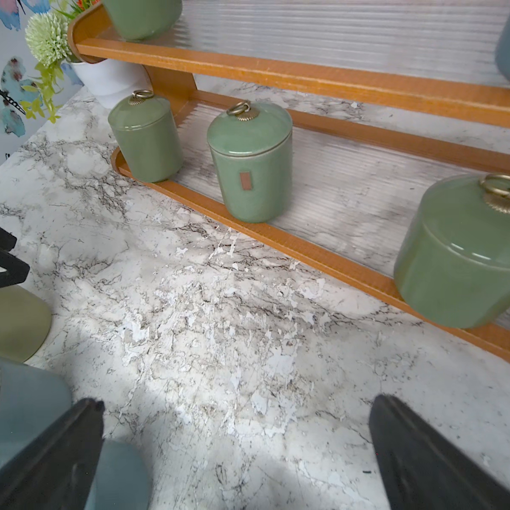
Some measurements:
Query: Tapping the sage green canister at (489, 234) on its left edge sends it which way, away from the centre or toward the centre of the image?
Result: away from the centre
Query: To drag the sage green canister toward the centre of the photo, which way should it be pulled, right or left?
Result: left
